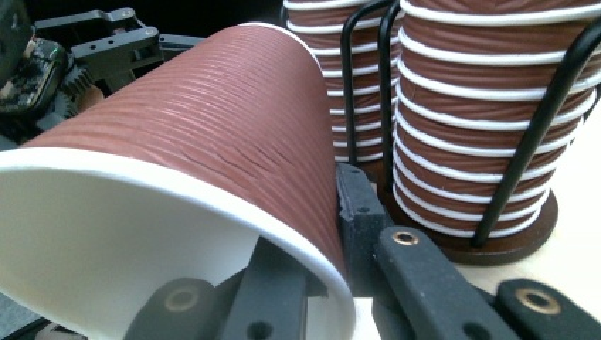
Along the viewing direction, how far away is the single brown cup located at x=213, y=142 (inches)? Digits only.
2.4
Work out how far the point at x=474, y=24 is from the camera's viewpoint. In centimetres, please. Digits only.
11.3
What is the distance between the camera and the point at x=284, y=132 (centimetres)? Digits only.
7.9
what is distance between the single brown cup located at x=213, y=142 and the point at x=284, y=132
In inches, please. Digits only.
0.9
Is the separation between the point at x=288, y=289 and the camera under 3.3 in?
Yes
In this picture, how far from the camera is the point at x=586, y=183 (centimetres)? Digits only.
21.1
